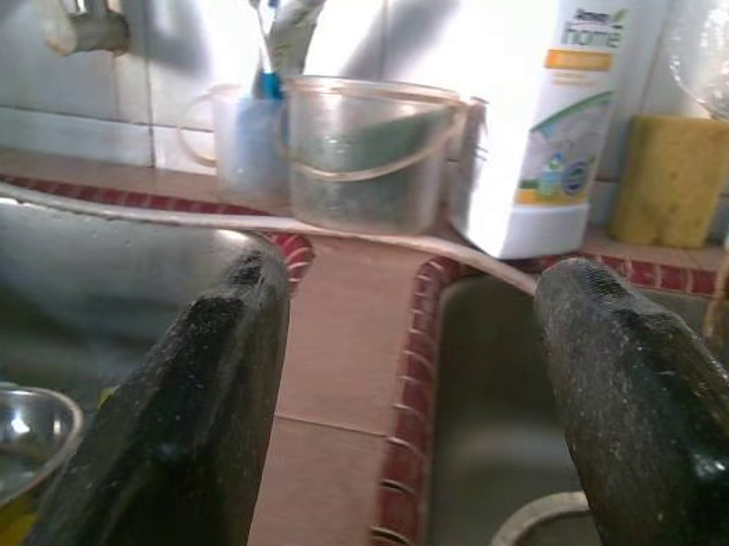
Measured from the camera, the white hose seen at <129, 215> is 0.388m away.
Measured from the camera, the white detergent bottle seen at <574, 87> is 0.310m away.
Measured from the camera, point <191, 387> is 0.062m away.
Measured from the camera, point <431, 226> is 0.359m away.
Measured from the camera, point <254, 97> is 0.372m away.
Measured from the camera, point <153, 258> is 0.404m away.
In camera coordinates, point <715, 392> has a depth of 0.061m.
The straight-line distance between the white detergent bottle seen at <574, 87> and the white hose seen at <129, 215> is 0.301m.
